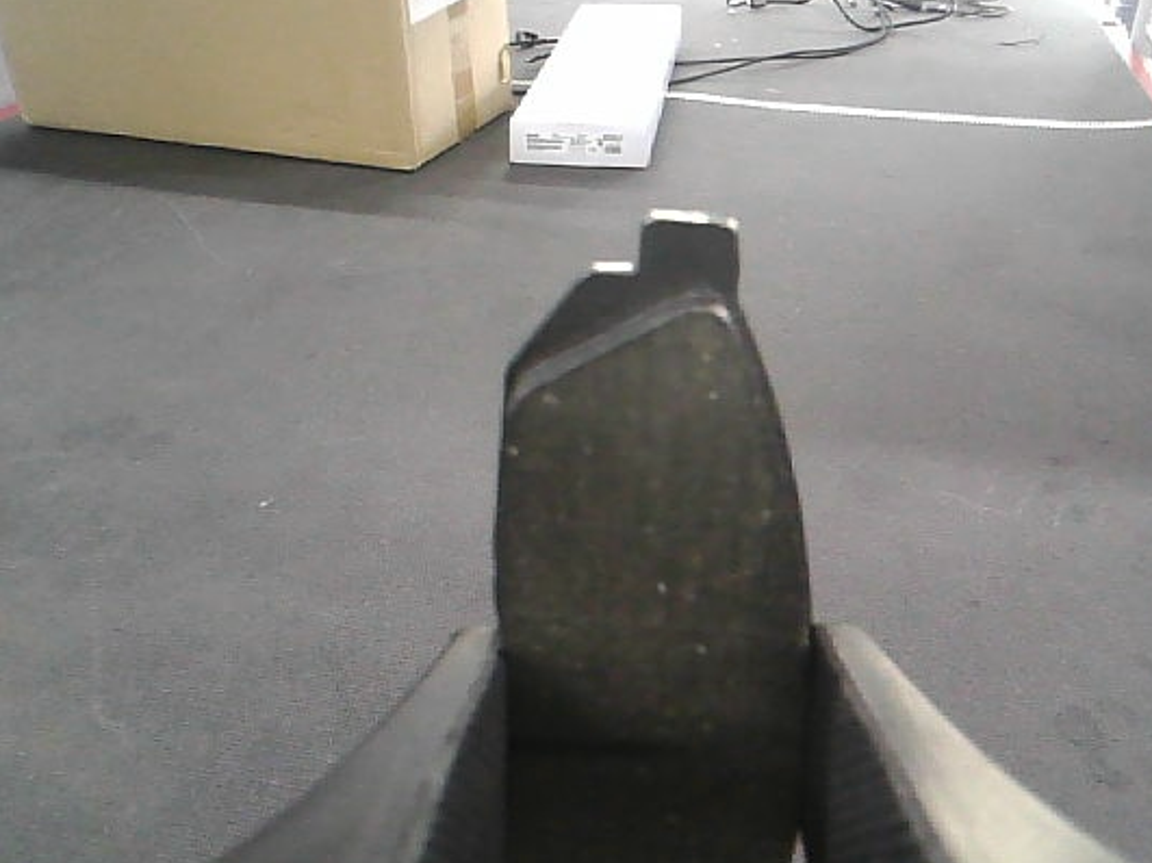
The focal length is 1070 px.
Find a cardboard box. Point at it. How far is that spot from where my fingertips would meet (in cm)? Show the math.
Where the fingertips would meet: pixel (659, 707), depth ≈ 12.0 cm
Cardboard box: pixel (365, 59), depth ≈ 100.1 cm
Ahead = object depth - fingertip depth = 100.1 - 12.0 = 88.1 cm
Right of the fingertips ≈ -27.2 cm
Down from the fingertips ≈ -38.3 cm
Distance = √(ahead² + right² + down²) = √(88.1² + (-27.2)² + (-38.3)²) = 99.8 cm
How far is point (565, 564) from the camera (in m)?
0.114
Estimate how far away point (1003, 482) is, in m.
0.614
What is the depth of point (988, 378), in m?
0.718
